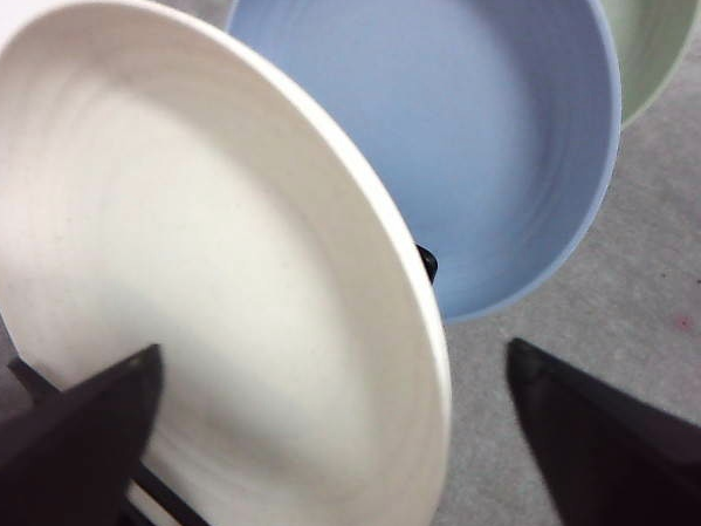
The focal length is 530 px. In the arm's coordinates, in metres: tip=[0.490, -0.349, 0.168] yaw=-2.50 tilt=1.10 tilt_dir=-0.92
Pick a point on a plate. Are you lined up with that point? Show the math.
Plate: at (169, 198)
Spot straight below the gripper: (336, 414)
Gap right in the image ~ -0.055 m
Gap up in the image ~ 0.063 m
Image right, in the arm's axes = (cos(yaw), sin(yaw)) = (cos(-2.50), sin(-2.50)) = (-0.801, -0.598)
Image up, in the arm's axes = (-sin(yaw), cos(yaw)) = (0.598, -0.801)
Move = gap right * image right + gap up * image up = -0.055 * (-0.801, -0.598) + 0.063 * (0.598, -0.801) = (0.082, -0.018) m
Target = tip + move = (0.490, -0.349) + (0.082, -0.018) = (0.572, -0.367) m
Distance to move = sqrt(0.082**2 + (-0.018)**2) = 0.084 m
Lined up (within 0.02 m)? 0.084 >= 0.02, so no
